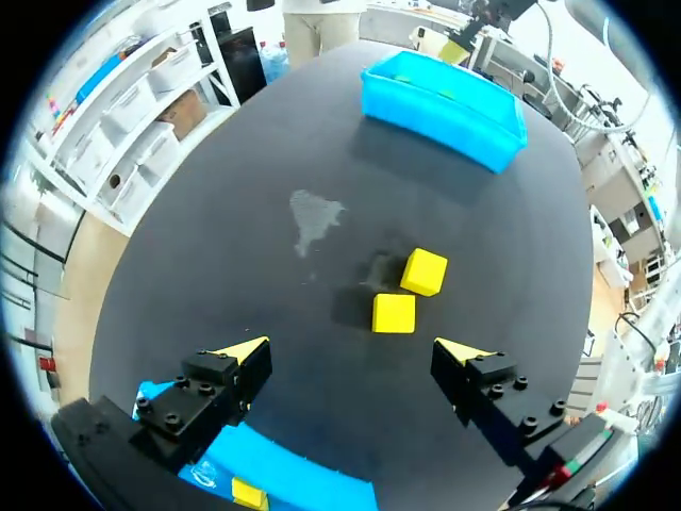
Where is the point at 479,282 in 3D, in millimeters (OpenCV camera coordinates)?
(134, 23, 206)

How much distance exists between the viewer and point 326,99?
0.967 ft

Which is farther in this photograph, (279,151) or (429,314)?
(279,151)

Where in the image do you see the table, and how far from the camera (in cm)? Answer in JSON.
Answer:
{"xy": [267, 160], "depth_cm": 25.0}

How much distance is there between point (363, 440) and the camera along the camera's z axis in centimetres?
15.8

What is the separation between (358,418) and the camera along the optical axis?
0.542ft

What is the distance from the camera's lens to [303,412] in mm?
166

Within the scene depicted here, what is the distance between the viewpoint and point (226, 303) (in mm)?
195

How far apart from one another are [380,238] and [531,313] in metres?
0.203

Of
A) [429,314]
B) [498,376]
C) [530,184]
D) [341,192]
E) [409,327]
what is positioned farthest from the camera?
[530,184]

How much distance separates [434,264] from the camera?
178 millimetres

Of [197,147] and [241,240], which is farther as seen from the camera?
[197,147]

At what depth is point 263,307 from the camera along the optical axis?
0.196 meters

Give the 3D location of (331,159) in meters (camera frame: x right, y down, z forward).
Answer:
(-0.023, -0.121, 0.250)

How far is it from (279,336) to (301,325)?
0.079ft

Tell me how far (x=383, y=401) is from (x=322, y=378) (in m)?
0.059

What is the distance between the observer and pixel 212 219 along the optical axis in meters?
0.223

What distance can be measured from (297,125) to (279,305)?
0.246 meters
